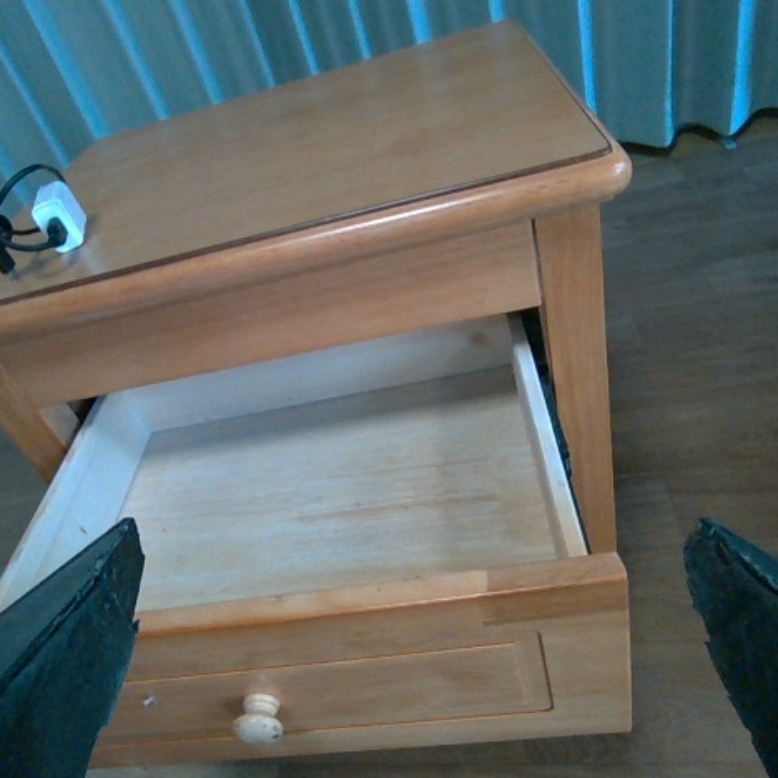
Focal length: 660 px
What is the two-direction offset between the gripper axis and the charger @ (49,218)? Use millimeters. 214 mm to the left, then 56 mm down
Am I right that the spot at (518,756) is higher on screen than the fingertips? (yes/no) no
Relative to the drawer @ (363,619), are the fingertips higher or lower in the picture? higher
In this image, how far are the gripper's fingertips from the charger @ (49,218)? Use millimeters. about 433 mm
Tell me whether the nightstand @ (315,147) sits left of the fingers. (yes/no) yes
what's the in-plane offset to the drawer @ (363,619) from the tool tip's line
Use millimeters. 1 mm to the left, then 163 mm down
